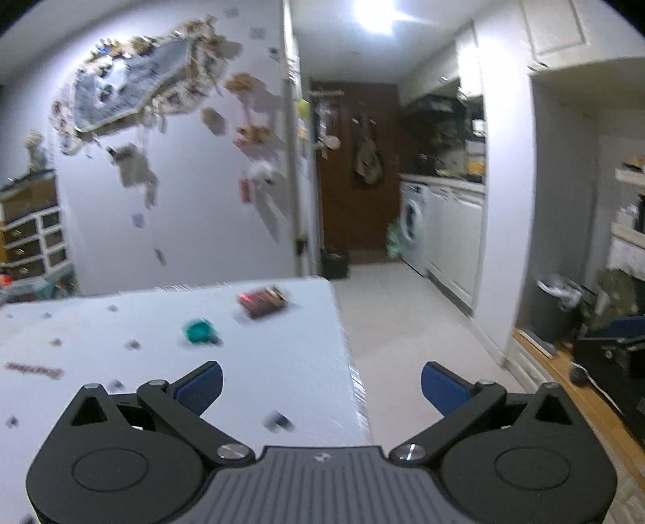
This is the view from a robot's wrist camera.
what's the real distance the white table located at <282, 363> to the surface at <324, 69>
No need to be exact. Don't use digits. One hundred twelve inches.
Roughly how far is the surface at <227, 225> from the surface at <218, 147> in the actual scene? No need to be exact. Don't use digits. Twelve inches.
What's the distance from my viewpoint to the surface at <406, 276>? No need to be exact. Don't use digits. One hundred six inches.
